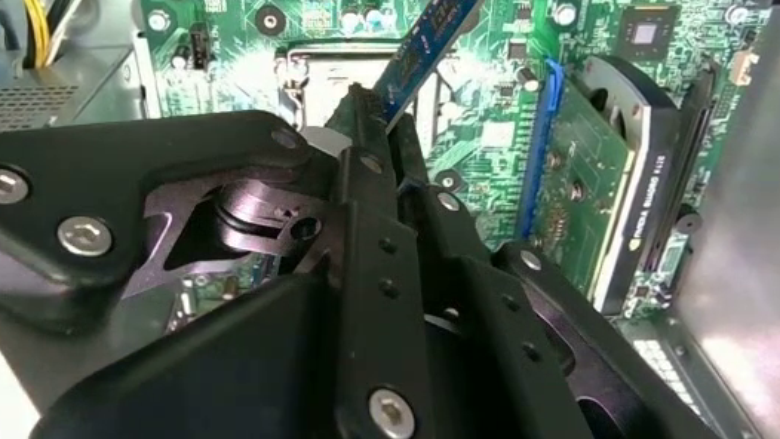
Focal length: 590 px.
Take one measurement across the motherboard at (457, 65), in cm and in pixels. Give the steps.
Real size ≈ 24.2 cm
Opposite edges: (153, 65), (754, 65)
Size in pixels = 754 − 153 = 601 px
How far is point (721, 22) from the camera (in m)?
0.227
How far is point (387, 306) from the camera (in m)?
0.084
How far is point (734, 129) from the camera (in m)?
0.250
